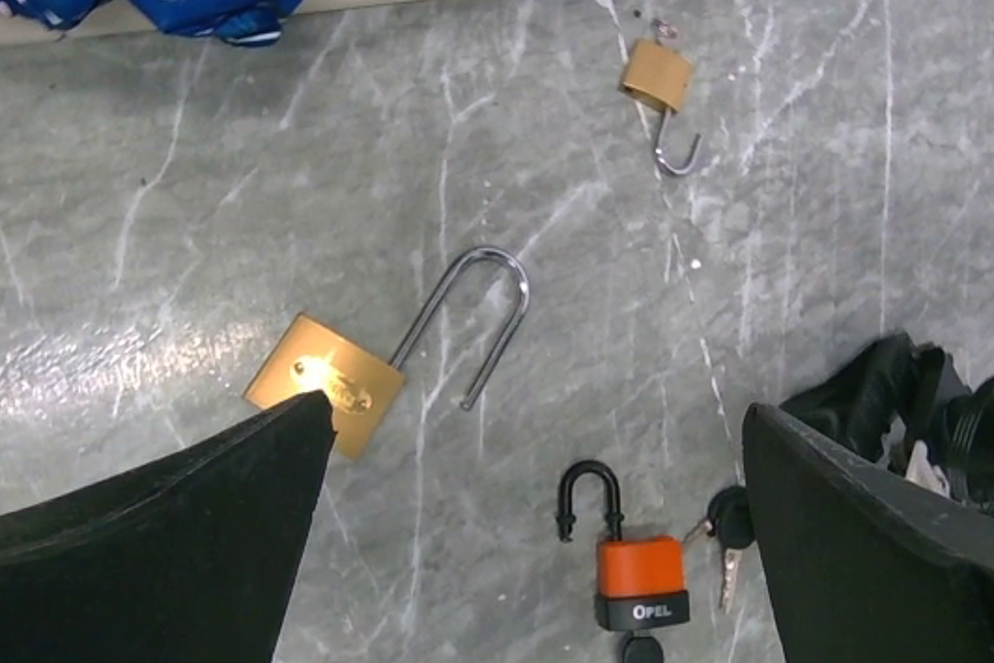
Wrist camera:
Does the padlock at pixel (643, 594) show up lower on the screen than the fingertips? yes
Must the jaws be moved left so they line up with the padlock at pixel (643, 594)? no
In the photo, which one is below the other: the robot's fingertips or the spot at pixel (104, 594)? the spot at pixel (104, 594)
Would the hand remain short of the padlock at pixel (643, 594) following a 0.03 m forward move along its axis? yes
